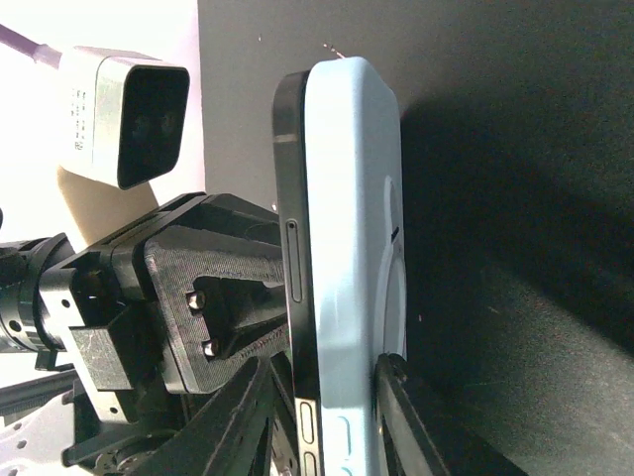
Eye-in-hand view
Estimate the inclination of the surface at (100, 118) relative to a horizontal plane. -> 55°
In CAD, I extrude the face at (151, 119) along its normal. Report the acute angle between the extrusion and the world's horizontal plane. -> 52°
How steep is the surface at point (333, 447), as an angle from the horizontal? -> 52°
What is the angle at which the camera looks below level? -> 25°
